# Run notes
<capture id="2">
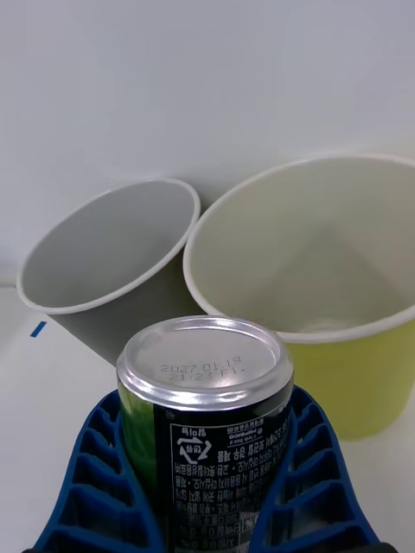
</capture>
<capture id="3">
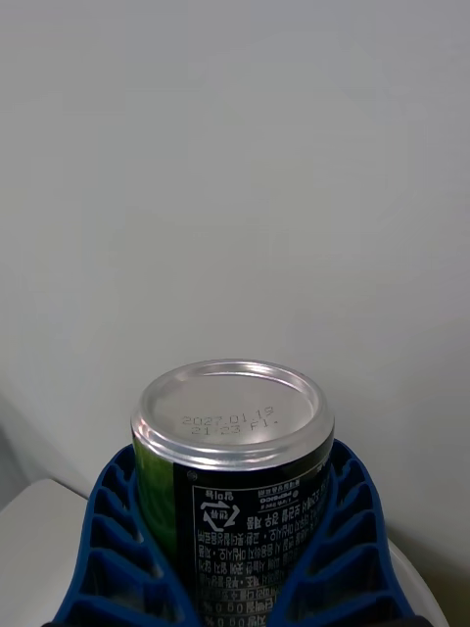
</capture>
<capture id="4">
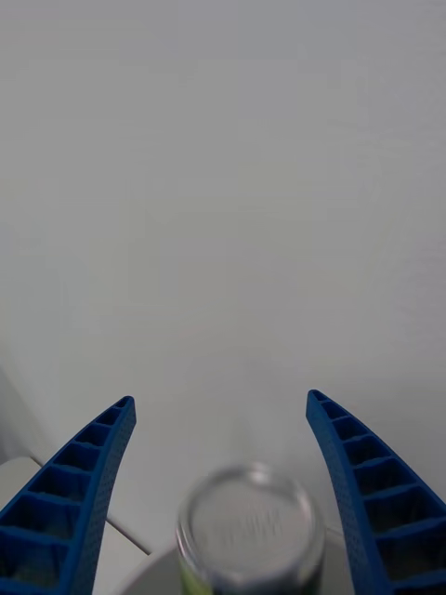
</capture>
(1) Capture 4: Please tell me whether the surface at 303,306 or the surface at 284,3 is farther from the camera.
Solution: the surface at 303,306
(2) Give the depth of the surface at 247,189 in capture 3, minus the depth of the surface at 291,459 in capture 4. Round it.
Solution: -5 centimeters
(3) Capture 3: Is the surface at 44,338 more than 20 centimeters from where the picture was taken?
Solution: yep
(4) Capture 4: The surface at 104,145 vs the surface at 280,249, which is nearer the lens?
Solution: the surface at 280,249
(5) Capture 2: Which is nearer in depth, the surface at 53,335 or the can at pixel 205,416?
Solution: the can at pixel 205,416
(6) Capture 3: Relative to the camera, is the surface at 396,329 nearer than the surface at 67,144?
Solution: yep
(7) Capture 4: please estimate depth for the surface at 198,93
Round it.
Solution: 19 centimeters
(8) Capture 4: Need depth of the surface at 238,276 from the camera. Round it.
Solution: 22 centimeters
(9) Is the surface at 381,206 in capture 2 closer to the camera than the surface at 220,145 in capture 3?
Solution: nope
